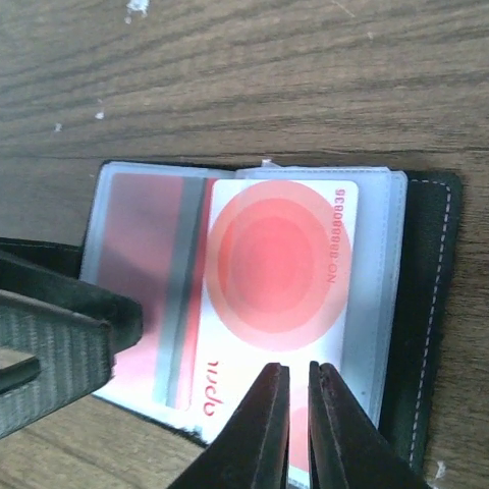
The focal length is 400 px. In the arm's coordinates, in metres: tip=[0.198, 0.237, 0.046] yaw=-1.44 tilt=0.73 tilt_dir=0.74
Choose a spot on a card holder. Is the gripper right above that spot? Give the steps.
Card holder: pixel (433, 199)
Spot straight below the gripper: (349, 367)
Offset right in the image: about 0.029 m
Offset up in the image: about 0.050 m
Image right, in the arm's axes = (cos(yaw), sin(yaw)) = (cos(-1.44), sin(-1.44)) = (0.130, -0.991)
Image up, in the arm's axes = (-sin(yaw), cos(yaw)) = (0.991, 0.130)
Move = offset right * image right + offset up * image up = 0.029 * (0.130, -0.991) + 0.050 * (0.991, 0.130) = (0.053, -0.022) m
New position = tip + move = (0.198, 0.237) + (0.053, -0.022) = (0.251, 0.215) m
Length of the move = sqrt(0.053^2 + (-0.022)^2) = 0.057 m
Lined up (within 0.02 m)? 0.057 >= 0.02, so no
